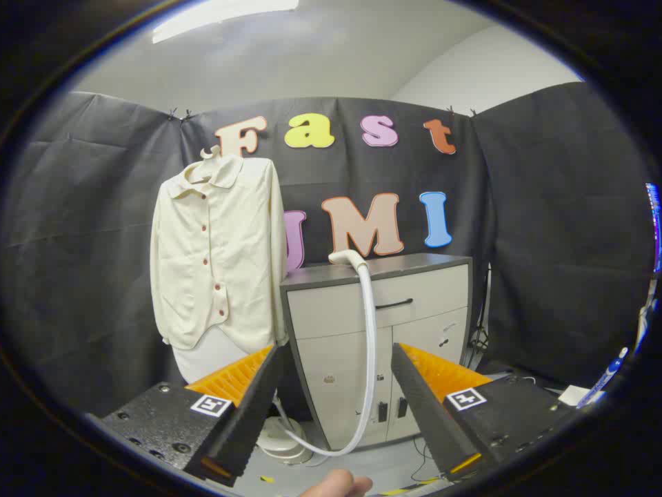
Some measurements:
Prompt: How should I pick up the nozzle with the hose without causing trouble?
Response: Grip it by its rigid head and lift gently so the hose doesn't snag or pull.

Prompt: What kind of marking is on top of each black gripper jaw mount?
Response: Each one has a small square black-and-white marker on it.

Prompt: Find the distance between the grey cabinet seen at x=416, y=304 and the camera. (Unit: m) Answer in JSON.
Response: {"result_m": 0.543}

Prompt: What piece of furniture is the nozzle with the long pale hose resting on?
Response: the cabinet

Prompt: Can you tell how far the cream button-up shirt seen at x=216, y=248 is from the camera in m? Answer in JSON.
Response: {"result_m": 0.537}

